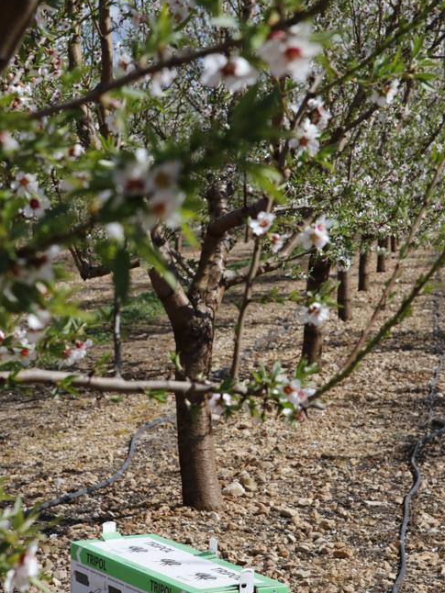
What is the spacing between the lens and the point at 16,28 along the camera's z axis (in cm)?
191

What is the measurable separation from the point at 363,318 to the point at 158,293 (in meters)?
9.19

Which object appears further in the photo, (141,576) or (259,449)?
(259,449)

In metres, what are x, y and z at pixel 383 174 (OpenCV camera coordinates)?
(1.34, -1.01, 7.49)

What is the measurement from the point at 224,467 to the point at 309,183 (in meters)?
2.62

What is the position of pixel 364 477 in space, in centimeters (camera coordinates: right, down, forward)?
(112, 143, 712)

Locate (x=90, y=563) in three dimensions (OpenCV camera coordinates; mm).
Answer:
(-599, 1209, 4073)

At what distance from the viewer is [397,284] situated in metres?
18.7

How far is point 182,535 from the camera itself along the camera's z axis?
5.81 metres

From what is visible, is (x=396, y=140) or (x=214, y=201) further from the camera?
(x=396, y=140)

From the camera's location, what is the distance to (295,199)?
17.3 feet

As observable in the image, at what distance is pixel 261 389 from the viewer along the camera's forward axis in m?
2.35

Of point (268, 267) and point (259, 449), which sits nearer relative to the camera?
point (268, 267)

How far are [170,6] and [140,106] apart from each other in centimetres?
108

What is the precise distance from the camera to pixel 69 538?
5815 millimetres

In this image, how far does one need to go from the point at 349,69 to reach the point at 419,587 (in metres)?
3.44

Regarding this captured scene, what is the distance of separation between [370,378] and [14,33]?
29.8ft

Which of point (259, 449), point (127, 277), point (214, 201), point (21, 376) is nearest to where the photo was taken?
point (127, 277)

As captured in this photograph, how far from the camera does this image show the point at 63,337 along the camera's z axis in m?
2.46

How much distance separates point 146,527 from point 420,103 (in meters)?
5.02

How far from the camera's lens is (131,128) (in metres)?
5.94

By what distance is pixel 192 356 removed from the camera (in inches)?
234

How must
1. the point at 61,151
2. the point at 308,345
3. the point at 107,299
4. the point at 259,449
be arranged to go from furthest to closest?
the point at 107,299, the point at 308,345, the point at 259,449, the point at 61,151
